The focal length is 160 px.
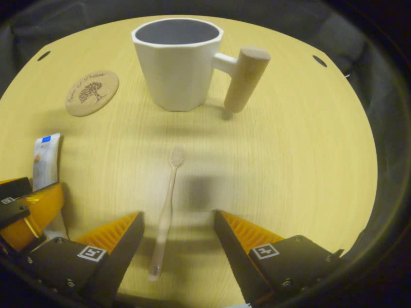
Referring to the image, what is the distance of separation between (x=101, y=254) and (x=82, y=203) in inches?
4.55

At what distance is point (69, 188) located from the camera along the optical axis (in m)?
0.14

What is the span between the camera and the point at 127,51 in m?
0.21

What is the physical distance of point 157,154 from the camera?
0.543 feet

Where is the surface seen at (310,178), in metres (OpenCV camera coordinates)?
(0.150, 0.035, 0.187)

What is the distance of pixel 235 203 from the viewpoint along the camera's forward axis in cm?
16.3

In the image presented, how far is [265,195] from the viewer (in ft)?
0.56

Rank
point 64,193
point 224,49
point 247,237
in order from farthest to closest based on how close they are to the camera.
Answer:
1. point 224,49
2. point 64,193
3. point 247,237

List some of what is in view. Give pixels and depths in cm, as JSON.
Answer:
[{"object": "white cup", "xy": [178, 64], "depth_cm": 10.3}, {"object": "desktop", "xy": [295, 165], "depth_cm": 18.7}, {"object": "round cork coaster", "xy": [91, 93], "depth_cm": 17.4}, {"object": "pale toothbrush", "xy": [166, 211], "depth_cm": 14.7}, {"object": "toothpaste", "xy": [46, 160], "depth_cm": 12.9}]

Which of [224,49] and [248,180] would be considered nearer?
[248,180]

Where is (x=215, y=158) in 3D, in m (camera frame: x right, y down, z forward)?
(0.011, 0.006, 0.172)

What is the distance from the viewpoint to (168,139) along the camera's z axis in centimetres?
17.1

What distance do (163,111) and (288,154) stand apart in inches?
6.63

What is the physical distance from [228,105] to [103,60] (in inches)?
9.81

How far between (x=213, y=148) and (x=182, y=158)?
36 mm

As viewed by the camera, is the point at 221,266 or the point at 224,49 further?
the point at 224,49

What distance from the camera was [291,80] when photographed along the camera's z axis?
237mm

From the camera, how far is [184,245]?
14.6 centimetres
